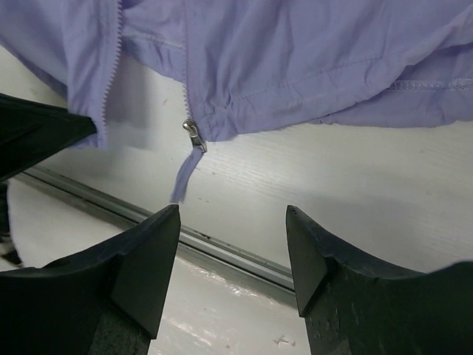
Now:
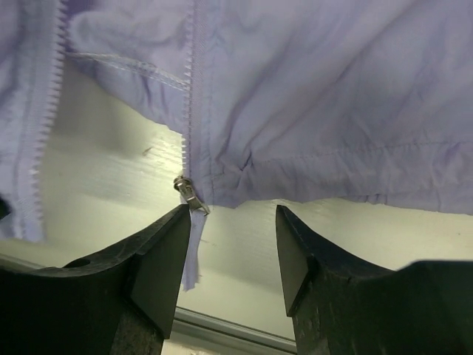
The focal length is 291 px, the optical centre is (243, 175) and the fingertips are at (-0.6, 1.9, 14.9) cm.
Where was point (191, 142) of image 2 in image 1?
[189, 89]
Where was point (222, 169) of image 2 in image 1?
[213, 109]
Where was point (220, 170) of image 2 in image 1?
[211, 110]
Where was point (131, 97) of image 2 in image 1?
[151, 61]
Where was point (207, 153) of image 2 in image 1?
[200, 97]
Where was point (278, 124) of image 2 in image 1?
[242, 66]
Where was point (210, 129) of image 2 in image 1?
[199, 77]
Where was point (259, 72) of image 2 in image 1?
[219, 28]
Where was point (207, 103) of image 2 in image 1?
[196, 59]
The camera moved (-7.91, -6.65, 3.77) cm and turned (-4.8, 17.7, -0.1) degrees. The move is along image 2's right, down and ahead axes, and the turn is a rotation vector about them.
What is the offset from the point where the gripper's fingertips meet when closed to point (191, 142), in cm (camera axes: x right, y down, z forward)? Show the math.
In image 1: (189, 89)
Lens distortion: small
With the camera's turn undone = (189, 89) rotated by (4.8, -17.7, 0.1) degrees = (83, 49)
Disparity in x = 83 - 191 = -108 px
Pixels from centre = 83 - 243 = -160 px
Depth = (focal length * move right - pixels from centre * move ahead) / disparity = (291 * (-7.91) - (-160) * 3.77) / (-108) = (-2301.81 - (-603.2)) / (-108) = -1698.61 / (-108) = 15.7 cm
Right of the camera = (x - centre x) * depth / focal length = (191 - 243) * 15.7 / 291 = -2.8 cm
Down from the camera = (y - centre y) * depth / focal length = (142 - 175) * 15.7 / 291 = -1.8 cm
From the fingertips = (right, down, depth) - fingertips = (-2.8, -1.8, 15.7) - (-0.6, 1.9, 14.9) = (-2.2, -3.7, 0.8) cm
Would the fingertips close on that exact spot? no
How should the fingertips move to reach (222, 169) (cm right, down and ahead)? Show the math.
In image 1: (213, 109)
Lens distortion: small
With the camera's turn undone = (213, 109) rotated by (4.8, -17.7, 0.1) degrees = (114, 75)
Disparity in x = 114 - 222 = -108 px
Pixels from centre = 114 - 243 = -129 px
Depth = (focal length * move right - pixels from centre * move ahead) / disparity = (291 * (-7.91) - (-129) * 3.77) / (-108) = (-2301.81 - (-486.33)) / (-108) = -1815.48 / (-108) = 16.8 cm
Right of the camera = (x - centre x) * depth / focal length = (222 - 243) * 16.8 / 291 = -1.2 cm
Down from the camera = (y - centre y) * depth / focal length = (169 - 175) * 16.8 / 291 = -0.3 cm
From the fingertips = (right, down, depth) - fingertips = (-1.2, -0.3, 16.8) - (-0.6, 1.9, 14.9) = (-0.6, -2.2, 1.9) cm
Would the fingertips close on that exact spot? no
